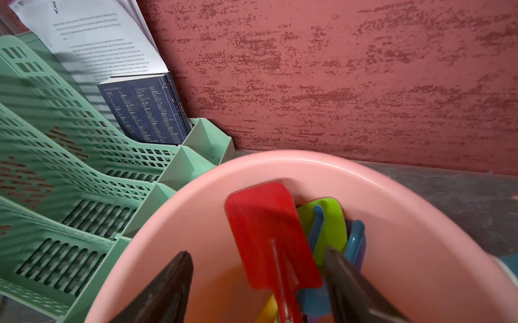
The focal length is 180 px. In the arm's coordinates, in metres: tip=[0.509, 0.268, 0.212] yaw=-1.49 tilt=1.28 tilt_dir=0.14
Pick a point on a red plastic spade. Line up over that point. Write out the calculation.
Red plastic spade: at (281, 269)
Spot straight below the gripper: (273, 300)
Error right in the image ≈ 0.010 m
Error up in the image ≈ 0.016 m
Image right, in the arm's axes = (cos(yaw), sin(yaw)) = (cos(-1.49), sin(-1.49)) = (0.081, -0.997)
Image up, in the arm's axes = (-sin(yaw), cos(yaw)) = (0.997, 0.081)
Move = error right × image right + error up × image up = 0.010 × (0.081, -0.997) + 0.016 × (0.997, 0.081) = (0.017, -0.009) m
Target = tip + move = (0.509, 0.268) + (0.017, -0.009) = (0.526, 0.259) m
Length of the move = √(0.017² + (-0.009)²) = 0.019 m
Lined up already (within 0.02 m)? 0.019 < 0.02, so yes
